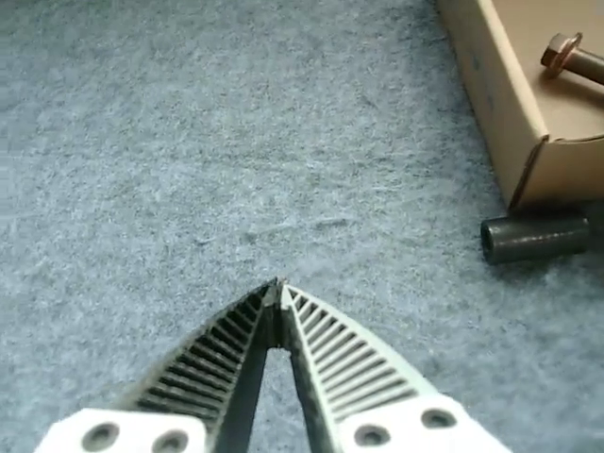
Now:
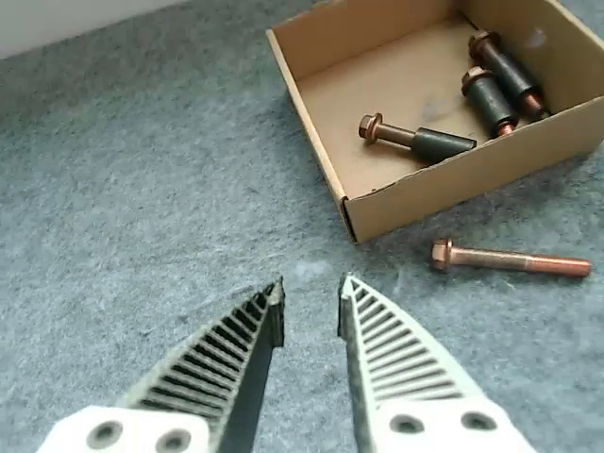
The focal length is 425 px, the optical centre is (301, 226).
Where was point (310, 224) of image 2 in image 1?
[440, 161]
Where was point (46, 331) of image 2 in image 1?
[90, 210]
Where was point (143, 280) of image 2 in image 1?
[211, 180]
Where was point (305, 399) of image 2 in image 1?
hidden
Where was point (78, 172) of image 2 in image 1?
[158, 38]
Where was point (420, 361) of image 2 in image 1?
on the gripper
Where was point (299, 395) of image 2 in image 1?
hidden
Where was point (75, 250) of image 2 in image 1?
[140, 127]
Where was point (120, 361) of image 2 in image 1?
[165, 267]
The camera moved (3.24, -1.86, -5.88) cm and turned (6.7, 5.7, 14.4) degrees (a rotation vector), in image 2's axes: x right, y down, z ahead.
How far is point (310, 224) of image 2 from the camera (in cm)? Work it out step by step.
Same point in image 1: (440, 161)
Lens distortion: small
Without the rotation = (440, 161) rotated by (-6.7, -5.7, -14.4) degrees = (380, 186)
Disparity in x = 380 - 310 = 70 px
Pixels from centre = 380 - 301 = 79 px
Depth = (focal length * move right - pixels from centre * move ahead) / disparity = (425 * 3.24 - 79 * (-5.88)) / 70 = (1377 - (-464.52)) / 70 = 1841.52 / 70 = 26.3 cm
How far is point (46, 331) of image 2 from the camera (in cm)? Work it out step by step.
Same point in image 1: (90, 210)
Lens distortion: small
Without the rotation = (90, 210) rotated by (-6.7, -5.7, -14.4) degrees = (42, 322)
Disparity in y = 322 - 331 = -9 px, too small to triangulate
Depth: about 28.2 cm
